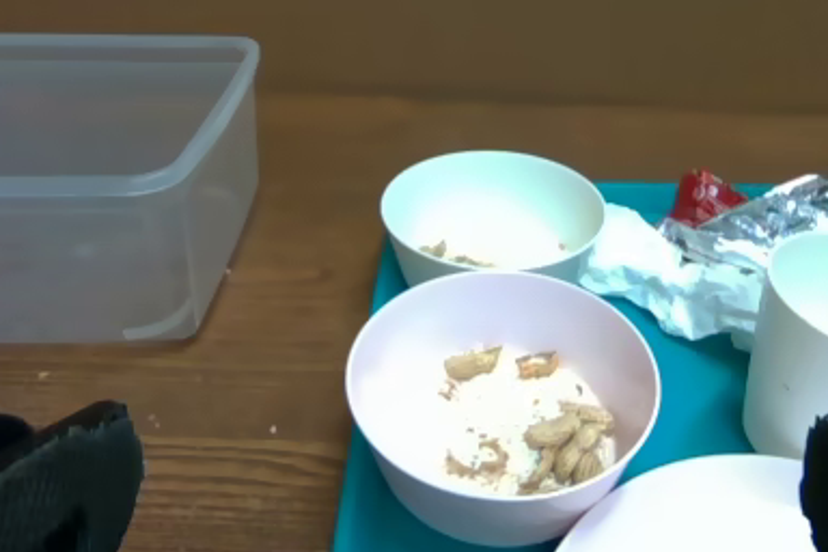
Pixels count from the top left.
Q: For someone facing the lens head-on, which arm, left or right, would have to reach across their body to touch the plate near (704, 518)?
(A) left
(B) right
A: (B)
Q: Of the left or right border of the picture, which does the plate near (704, 518) sit nearer to?
(A) left
(B) right
A: (B)
